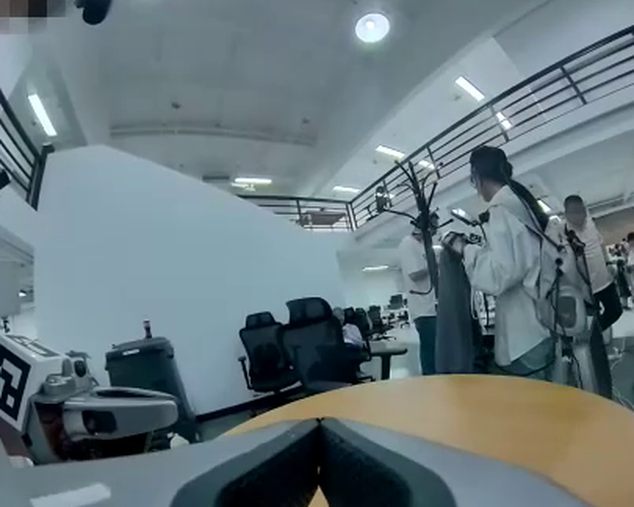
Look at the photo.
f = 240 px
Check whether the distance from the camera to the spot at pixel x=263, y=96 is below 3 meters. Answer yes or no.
No.

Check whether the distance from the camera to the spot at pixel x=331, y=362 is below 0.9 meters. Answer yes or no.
No.

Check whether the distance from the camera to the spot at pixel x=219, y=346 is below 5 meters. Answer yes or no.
Yes.

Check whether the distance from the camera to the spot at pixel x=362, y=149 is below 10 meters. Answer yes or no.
Yes.

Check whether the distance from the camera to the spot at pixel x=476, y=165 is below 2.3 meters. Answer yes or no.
Yes.

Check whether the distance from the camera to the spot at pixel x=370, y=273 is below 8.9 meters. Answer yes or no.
Yes.

